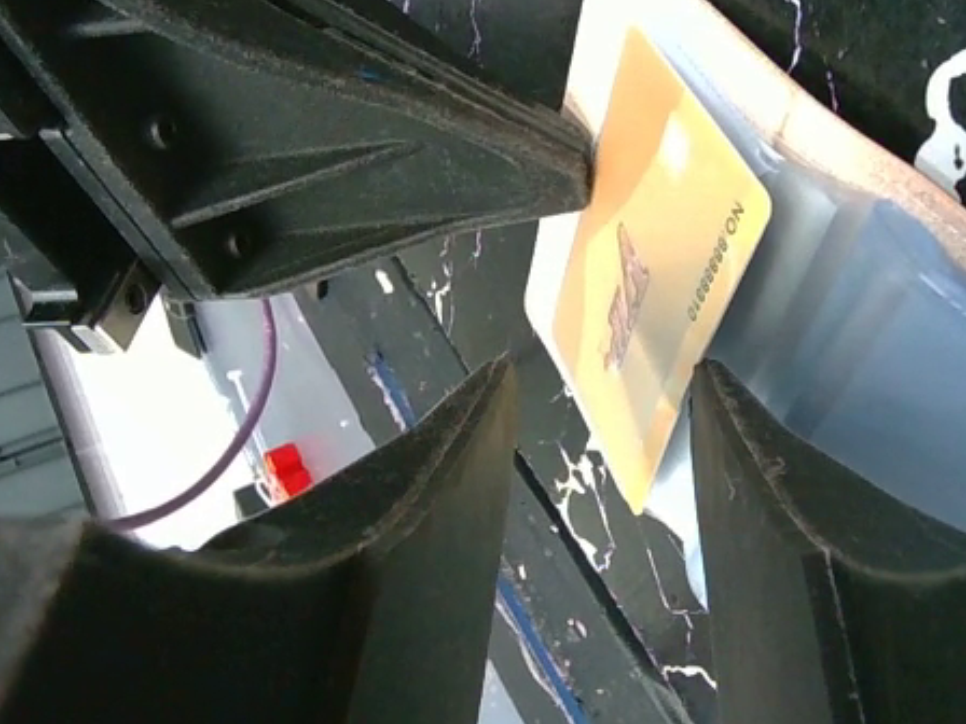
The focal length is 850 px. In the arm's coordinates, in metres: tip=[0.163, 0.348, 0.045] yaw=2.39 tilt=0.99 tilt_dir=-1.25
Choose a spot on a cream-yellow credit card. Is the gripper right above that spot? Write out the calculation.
Cream-yellow credit card: pixel (639, 270)
Where the gripper would land: (659, 355)
Gap right in the image ≈ -0.009 m
Gap up in the image ≈ 0.013 m
Image right, in the arm's axes = (cos(yaw), sin(yaw)) = (cos(2.39), sin(2.39)) = (-0.731, 0.683)
Image up, in the arm's axes = (-sin(yaw), cos(yaw)) = (-0.683, -0.731)
Move = gap right × image right + gap up × image up = -0.009 × (-0.731, 0.683) + 0.013 × (-0.683, -0.731) = (-0.002, -0.016) m
Goal = tip + move = (0.163, 0.348) + (-0.002, -0.016) = (0.161, 0.332) m
Distance to move = √((-0.002)² + (-0.016)²) = 0.016 m
Lined up (within 0.02 m)? 0.016 < 0.02, so yes
